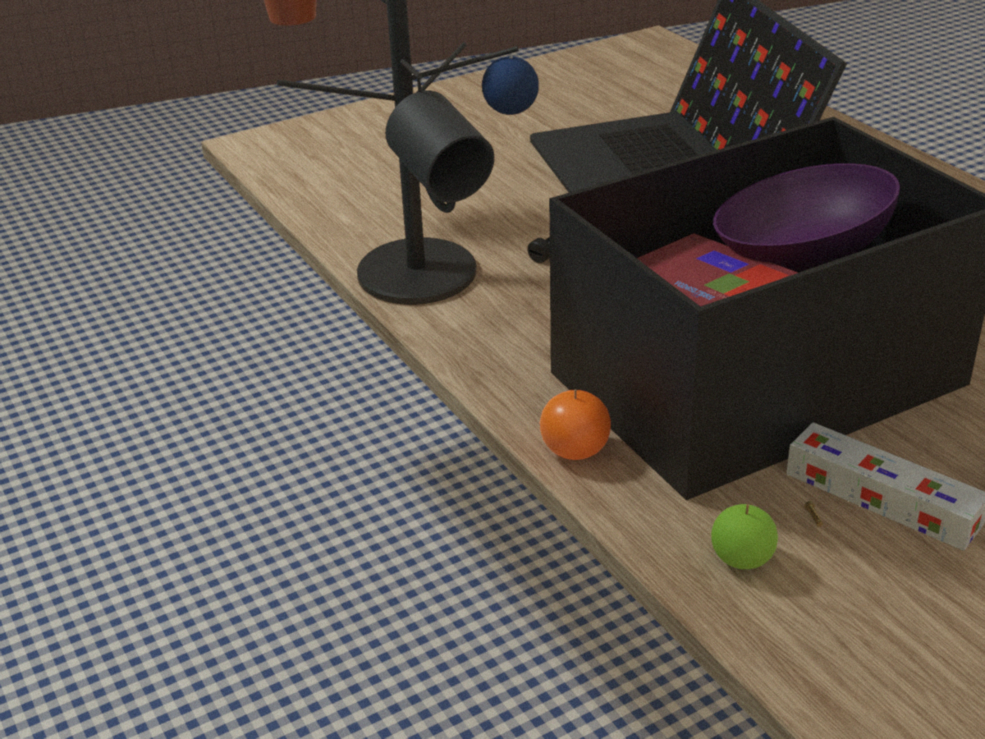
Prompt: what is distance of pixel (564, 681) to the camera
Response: 7.0ft.

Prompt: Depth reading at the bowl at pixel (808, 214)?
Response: 4.8ft.

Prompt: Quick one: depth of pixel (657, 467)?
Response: 4.3ft.

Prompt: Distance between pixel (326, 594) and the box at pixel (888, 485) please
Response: 4.3ft.

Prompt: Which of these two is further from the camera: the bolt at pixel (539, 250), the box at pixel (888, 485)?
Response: The bolt.

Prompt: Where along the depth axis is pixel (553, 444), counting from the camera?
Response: 4.3ft.

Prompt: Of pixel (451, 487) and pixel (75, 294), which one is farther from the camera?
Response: Pixel (75, 294).

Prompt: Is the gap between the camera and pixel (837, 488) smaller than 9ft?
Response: Yes.

